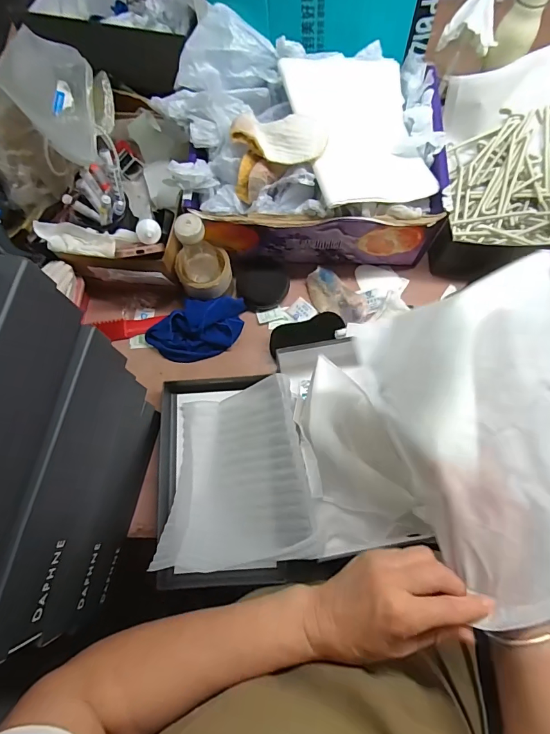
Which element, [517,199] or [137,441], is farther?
[517,199]

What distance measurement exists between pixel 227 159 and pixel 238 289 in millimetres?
213

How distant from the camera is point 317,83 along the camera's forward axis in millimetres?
580

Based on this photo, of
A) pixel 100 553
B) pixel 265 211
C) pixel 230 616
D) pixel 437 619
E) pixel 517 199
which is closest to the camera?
pixel 437 619

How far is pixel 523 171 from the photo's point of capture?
68.6 centimetres

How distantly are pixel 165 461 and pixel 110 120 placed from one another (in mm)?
602

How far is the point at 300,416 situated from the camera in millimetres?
579

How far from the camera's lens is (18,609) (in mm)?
342

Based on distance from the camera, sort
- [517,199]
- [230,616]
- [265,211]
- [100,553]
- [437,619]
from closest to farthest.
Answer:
1. [437,619]
2. [230,616]
3. [100,553]
4. [265,211]
5. [517,199]

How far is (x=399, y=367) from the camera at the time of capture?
41.4cm

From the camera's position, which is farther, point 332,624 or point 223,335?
point 223,335

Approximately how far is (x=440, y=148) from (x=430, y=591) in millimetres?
596

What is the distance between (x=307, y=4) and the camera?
22.28 inches

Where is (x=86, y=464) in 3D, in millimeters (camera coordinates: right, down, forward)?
(-205, 106, 421)

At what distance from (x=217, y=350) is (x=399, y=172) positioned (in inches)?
15.85

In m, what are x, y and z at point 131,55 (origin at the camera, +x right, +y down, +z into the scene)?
(-0.257, -0.557, 0.693)

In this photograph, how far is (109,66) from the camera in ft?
2.249

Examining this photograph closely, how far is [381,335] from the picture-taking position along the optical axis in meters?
0.444

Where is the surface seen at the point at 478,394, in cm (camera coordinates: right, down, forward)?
(17.9, 2.5, 34.1)

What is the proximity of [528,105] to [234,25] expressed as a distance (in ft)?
1.782

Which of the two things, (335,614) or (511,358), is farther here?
(511,358)

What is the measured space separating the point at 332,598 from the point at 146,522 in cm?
37.9

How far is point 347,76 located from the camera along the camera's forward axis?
23.52 inches
